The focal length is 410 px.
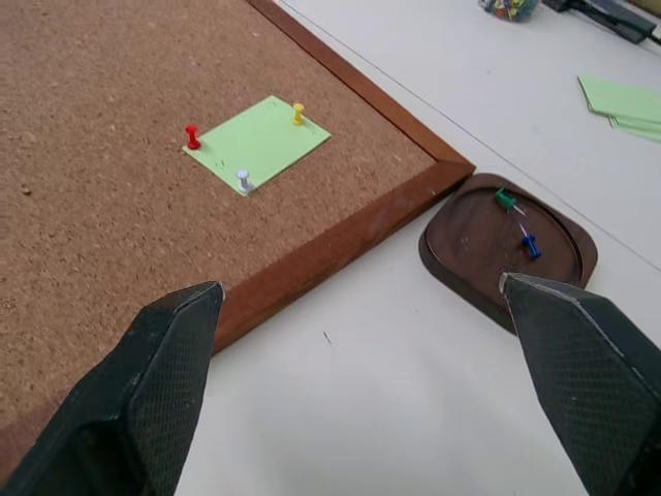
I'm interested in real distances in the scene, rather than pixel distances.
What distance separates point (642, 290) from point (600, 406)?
227 millimetres

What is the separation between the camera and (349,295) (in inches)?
8.37

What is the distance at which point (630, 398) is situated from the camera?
6.1cm

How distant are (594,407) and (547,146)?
28.4 cm

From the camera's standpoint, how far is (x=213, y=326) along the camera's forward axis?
9.5 cm

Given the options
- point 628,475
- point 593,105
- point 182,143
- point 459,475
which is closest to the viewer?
point 628,475

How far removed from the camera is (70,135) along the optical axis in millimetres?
225

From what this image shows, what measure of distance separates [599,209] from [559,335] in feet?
0.800

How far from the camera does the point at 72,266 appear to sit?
0.606 feet

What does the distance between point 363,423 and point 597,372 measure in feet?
0.422

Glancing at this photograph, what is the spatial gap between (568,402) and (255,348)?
0.459 ft

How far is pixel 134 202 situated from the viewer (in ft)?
0.684

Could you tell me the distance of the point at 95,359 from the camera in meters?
0.165

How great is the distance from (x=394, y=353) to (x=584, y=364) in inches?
5.21

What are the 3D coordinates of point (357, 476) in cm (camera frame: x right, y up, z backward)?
(1.3, -9.5, -16.8)

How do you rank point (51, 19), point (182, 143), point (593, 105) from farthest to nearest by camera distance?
point (593, 105) > point (51, 19) > point (182, 143)

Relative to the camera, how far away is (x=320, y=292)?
8.31 inches

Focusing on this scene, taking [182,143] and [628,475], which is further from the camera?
[182,143]

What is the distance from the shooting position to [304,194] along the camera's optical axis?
0.229 m

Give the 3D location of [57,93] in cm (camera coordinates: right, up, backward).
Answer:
(-16.1, 9.3, -24.1)

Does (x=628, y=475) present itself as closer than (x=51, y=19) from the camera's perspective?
Yes

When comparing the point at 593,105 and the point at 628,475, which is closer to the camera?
the point at 628,475

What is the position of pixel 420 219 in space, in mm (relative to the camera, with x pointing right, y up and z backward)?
(57, 17, -245)
